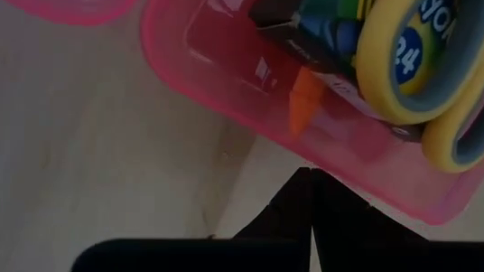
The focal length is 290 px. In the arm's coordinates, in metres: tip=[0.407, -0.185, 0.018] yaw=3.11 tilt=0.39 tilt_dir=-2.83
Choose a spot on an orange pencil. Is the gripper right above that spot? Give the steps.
Orange pencil: at (302, 110)
Going straight down, the gripper lands at: (293, 167)
Offset right in the image: about 0.003 m
Offset up in the image: about 0.024 m
Image right, in the arm's axes = (cos(yaw), sin(yaw)) = (cos(3.11), sin(3.11)) = (-1.000, 0.032)
Image up, in the arm's axes = (-sin(yaw), cos(yaw)) = (-0.032, -1.000)
Move = offset right * image right + offset up * image up = 0.003 * (-1.000, 0.032) + 0.024 * (-0.032, -1.000) = (-0.004, -0.024) m
Target = tip + move = (0.407, -0.185) + (-0.004, -0.024) = (0.403, -0.209) m
Length of the move = sqrt((-0.004)^2 + (-0.024)^2) = 0.024 m
Lined up (within 0.02 m)? 0.024 >= 0.02, so no
